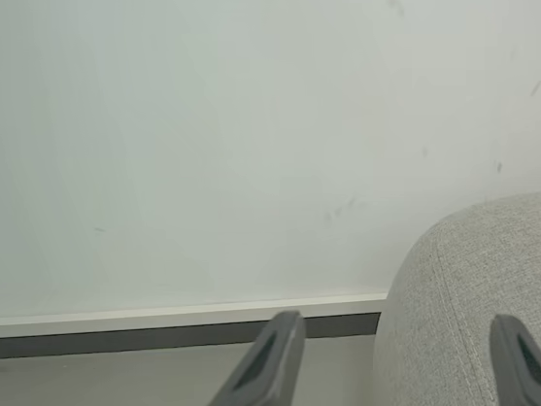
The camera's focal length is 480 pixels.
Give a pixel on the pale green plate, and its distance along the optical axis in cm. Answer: I don't see a pale green plate.
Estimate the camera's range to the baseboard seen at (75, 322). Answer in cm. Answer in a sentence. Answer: That's 69.7cm.
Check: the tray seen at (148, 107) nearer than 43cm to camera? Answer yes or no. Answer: I'd need a view that shows the tray, and this one doesn't.
